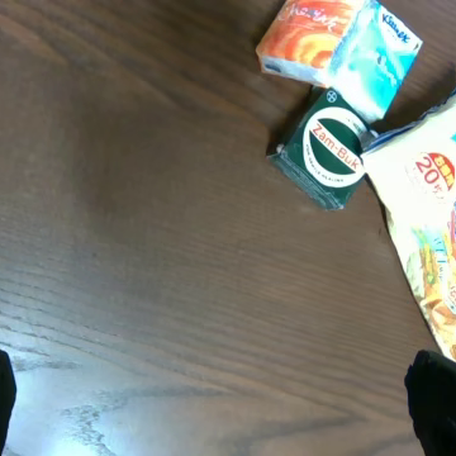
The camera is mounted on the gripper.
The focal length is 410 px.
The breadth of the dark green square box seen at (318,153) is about 6.0 cm.
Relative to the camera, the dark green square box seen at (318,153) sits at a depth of 28.3 cm.
